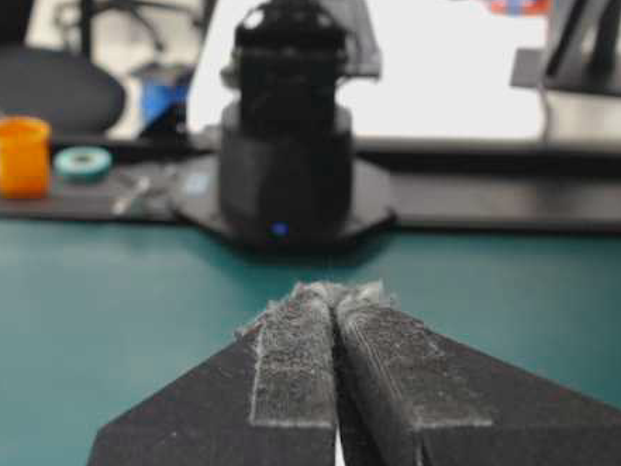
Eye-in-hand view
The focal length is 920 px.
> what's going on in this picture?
a gripper with worn, fuzzy-looking dark fingertips points across a green surface toward a black device on a round base, with a cluttered workspace behind it.
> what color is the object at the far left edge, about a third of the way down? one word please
orange
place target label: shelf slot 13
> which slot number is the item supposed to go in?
it should go in slot 13.
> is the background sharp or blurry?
the background is pretty blurry, while the gripper tips are in clearer focus.
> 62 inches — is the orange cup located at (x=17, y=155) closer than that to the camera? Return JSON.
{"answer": true}
